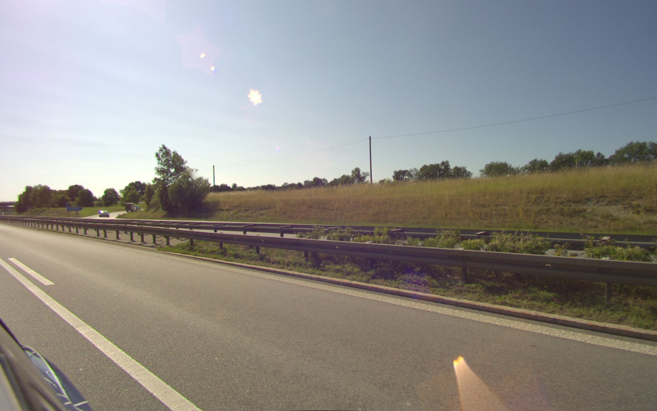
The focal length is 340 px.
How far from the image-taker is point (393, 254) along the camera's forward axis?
21.5 ft

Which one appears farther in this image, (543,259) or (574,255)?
(574,255)

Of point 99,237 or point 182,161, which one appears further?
point 182,161

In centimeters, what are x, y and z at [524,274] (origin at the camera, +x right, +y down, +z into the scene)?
(305, 103, 518)

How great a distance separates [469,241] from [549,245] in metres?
1.34

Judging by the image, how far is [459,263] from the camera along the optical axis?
18.7 feet

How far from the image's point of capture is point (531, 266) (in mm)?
5065

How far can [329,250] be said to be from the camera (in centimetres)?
754

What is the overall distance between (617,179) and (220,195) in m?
53.7

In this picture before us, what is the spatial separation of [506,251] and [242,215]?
3961cm

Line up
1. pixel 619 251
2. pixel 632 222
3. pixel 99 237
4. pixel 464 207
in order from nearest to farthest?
1. pixel 619 251
2. pixel 632 222
3. pixel 99 237
4. pixel 464 207

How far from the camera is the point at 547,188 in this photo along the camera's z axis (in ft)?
76.6

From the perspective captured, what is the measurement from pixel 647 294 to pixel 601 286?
0.49 meters

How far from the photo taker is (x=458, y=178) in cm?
3256

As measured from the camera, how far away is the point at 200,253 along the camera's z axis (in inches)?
447

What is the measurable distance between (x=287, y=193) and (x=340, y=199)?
1493cm

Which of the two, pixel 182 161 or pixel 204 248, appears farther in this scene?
pixel 182 161

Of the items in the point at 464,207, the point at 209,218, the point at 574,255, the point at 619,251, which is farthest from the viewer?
the point at 209,218

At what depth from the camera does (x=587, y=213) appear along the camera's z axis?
20075 millimetres

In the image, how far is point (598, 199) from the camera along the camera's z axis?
2077 centimetres

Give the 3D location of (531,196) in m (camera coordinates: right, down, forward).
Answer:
(14.21, -0.52, 23.29)

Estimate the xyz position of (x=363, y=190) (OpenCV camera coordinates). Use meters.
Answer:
(4.23, -1.39, 36.31)

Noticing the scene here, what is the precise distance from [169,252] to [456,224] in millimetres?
18897
